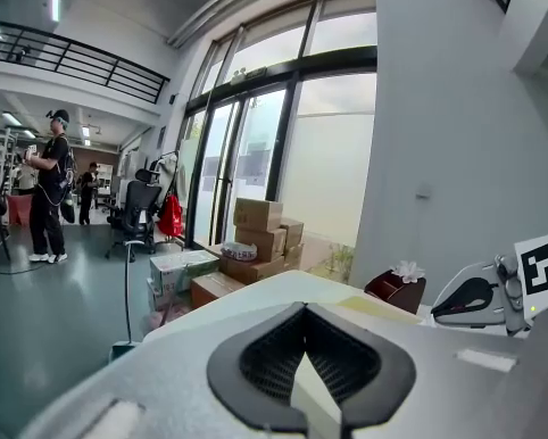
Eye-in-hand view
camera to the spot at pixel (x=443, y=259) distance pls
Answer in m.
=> 0.718 metres
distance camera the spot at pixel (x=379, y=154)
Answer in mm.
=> 940 millimetres
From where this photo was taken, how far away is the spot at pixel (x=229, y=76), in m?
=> 2.434 metres
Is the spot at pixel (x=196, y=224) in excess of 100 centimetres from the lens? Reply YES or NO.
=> YES
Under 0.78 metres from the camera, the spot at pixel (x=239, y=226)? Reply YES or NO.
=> NO
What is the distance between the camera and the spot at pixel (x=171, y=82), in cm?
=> 318.4 centimetres
